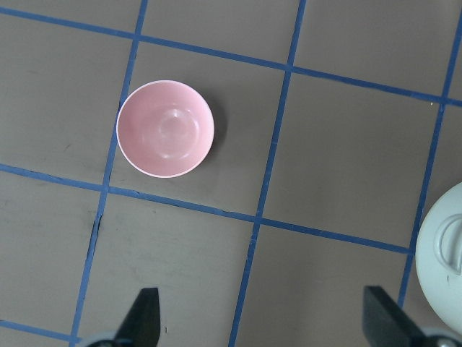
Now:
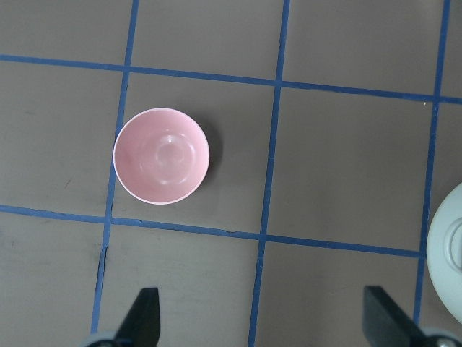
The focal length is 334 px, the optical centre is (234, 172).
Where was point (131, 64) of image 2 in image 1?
[142, 33]
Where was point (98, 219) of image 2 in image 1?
[95, 186]
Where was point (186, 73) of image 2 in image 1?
[197, 48]
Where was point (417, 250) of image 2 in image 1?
[407, 247]
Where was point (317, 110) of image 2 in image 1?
[325, 99]
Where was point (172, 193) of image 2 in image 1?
[173, 168]
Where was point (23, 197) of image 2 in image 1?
[20, 157]
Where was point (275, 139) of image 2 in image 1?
[280, 124]
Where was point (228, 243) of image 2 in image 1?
[223, 223]
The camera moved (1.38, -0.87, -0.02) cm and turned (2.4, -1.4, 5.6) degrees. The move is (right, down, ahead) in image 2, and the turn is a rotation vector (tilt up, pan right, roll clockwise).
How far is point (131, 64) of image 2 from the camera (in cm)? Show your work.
Match in image 1: (142, 33)
Lens distortion: small
Corrected for the turn = (142, 33) rotated by (-2.4, 1.4, -5.6) degrees = (140, 59)
Shift in x = 140 − 131 = 9 px, too small to triangulate
Depth ≈ 52.8 cm
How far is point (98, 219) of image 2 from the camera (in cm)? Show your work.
Match in image 1: (95, 186)
Lens distortion: small
Corrected for the turn = (95, 186) rotated by (-2.4, 1.4, -5.6) degrees = (107, 213)
Shift in x = 107 − 98 = 9 px, too small to triangulate
Depth ≈ 51.9 cm
